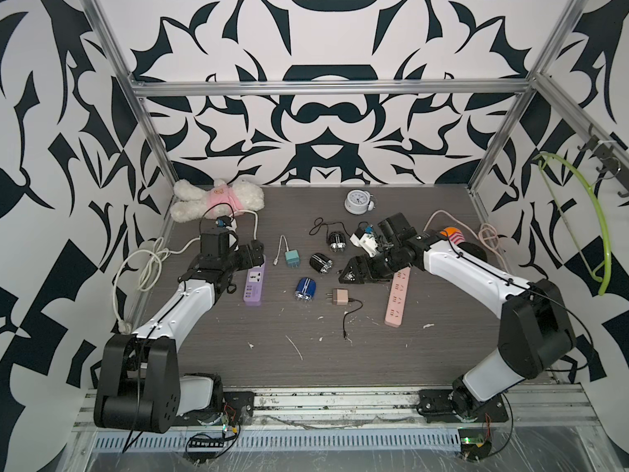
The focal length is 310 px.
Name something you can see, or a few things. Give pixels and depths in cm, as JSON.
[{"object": "black cable of blue shaver", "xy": [351, 299], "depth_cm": 92.1}, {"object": "small white alarm clock", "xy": [357, 202], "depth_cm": 112.4}]
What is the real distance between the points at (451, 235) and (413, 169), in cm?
33.3
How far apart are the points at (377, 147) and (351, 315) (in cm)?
59.3
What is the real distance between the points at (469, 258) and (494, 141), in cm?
72.6
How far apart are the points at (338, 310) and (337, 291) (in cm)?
5.4
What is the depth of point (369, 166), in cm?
121.2
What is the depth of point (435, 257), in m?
0.595
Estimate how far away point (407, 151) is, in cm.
116.1
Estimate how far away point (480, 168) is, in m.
1.180
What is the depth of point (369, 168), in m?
1.218
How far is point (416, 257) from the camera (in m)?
0.638
